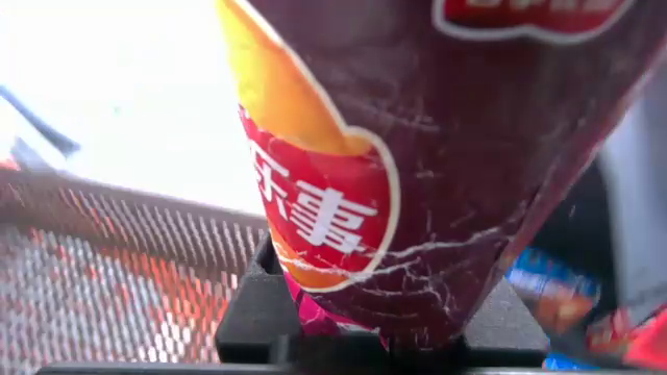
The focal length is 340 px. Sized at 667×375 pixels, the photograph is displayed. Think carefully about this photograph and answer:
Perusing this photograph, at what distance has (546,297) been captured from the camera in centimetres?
49.3

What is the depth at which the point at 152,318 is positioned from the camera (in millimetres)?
285

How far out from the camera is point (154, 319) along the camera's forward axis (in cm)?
28.5

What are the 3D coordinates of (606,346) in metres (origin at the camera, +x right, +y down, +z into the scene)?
(0.379, 0.214, 0.468)

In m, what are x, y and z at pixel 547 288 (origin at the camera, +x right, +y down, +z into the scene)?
(0.317, 0.142, 0.498)

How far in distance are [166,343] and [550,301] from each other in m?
0.502

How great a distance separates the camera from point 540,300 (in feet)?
1.613

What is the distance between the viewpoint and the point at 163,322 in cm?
28.3

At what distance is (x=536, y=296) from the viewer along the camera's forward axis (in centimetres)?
49.4

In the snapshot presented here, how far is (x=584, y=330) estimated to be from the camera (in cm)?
47.9

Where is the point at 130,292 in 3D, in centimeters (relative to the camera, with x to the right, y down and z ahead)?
(-17.8, 8.8, 29.7)

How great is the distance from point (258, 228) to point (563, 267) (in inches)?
19.23

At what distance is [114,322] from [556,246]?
0.567 meters

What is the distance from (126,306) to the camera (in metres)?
0.291

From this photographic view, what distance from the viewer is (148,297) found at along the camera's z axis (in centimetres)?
29.4
